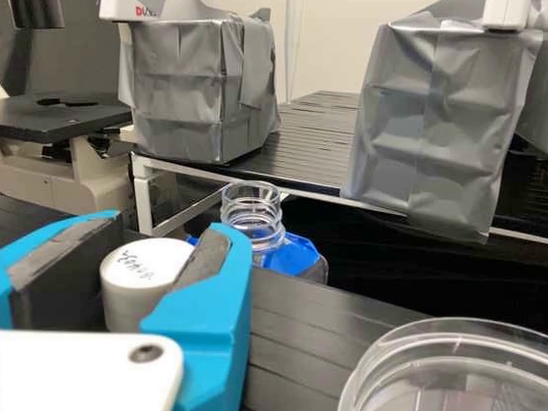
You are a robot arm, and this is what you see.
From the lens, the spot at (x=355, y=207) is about 310 millimeters away.
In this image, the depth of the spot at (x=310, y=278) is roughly 252 millimeters.
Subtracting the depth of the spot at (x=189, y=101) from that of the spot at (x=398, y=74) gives -100 millimeters.
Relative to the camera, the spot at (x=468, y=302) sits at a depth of 469 millimeters.
